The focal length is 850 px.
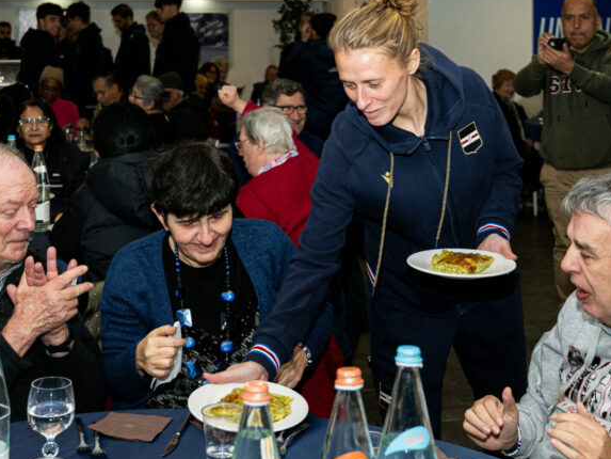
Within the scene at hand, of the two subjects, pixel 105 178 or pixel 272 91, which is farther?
pixel 272 91

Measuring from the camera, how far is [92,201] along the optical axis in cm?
360

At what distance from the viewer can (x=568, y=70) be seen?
5167 mm

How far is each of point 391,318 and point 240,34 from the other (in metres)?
12.7

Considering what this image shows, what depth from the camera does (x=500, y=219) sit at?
2645mm

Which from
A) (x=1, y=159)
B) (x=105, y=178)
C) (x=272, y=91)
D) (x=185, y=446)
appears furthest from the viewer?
(x=272, y=91)

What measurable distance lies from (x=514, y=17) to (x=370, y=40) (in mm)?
9841

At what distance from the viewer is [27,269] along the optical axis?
2.08 m

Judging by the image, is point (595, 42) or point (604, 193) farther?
point (595, 42)

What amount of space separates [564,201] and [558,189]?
12.2 ft

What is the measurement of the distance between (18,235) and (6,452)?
2.96ft

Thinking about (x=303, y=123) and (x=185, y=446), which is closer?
(x=185, y=446)

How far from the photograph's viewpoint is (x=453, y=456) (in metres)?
1.68

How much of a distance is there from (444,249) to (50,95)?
241 inches

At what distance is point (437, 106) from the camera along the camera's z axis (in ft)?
8.20

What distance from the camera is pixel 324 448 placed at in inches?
52.1

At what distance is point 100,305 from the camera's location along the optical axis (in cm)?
237

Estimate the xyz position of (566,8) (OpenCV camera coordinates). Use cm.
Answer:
(161, -137, 526)

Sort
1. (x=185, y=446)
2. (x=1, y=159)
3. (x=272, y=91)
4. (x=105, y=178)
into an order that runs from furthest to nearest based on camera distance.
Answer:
1. (x=272, y=91)
2. (x=105, y=178)
3. (x=1, y=159)
4. (x=185, y=446)

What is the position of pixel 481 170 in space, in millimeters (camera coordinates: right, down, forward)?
(535, -180, 2586)

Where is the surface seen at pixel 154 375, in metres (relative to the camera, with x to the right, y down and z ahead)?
(-0.37, 0.36, 2.07)

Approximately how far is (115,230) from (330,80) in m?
2.67

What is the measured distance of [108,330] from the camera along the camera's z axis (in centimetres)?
237
